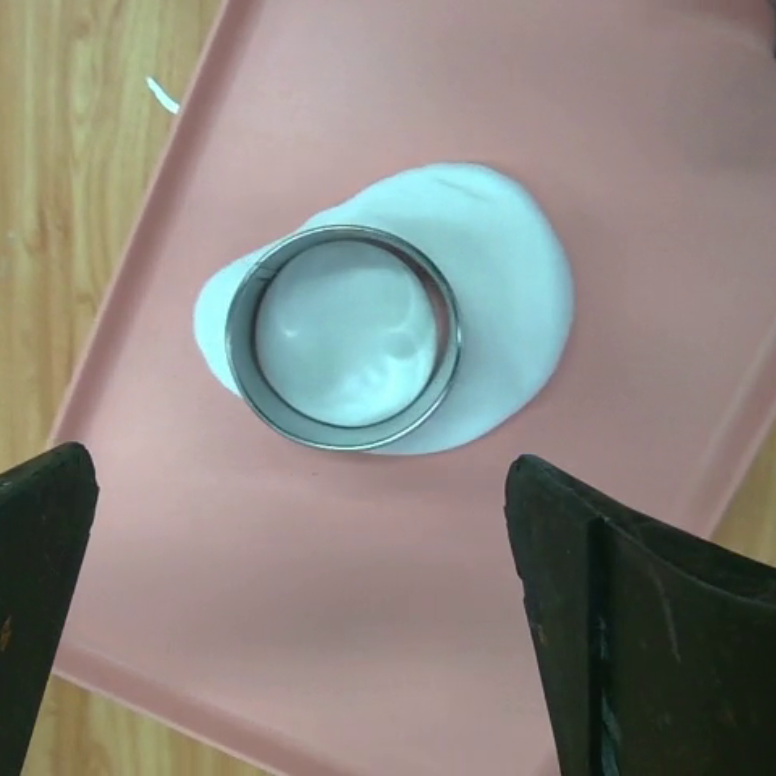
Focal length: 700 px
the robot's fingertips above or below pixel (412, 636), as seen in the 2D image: Above
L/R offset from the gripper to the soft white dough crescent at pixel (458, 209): Right by 49mm
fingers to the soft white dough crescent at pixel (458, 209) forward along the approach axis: 107mm
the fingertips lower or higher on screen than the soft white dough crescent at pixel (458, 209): Lower
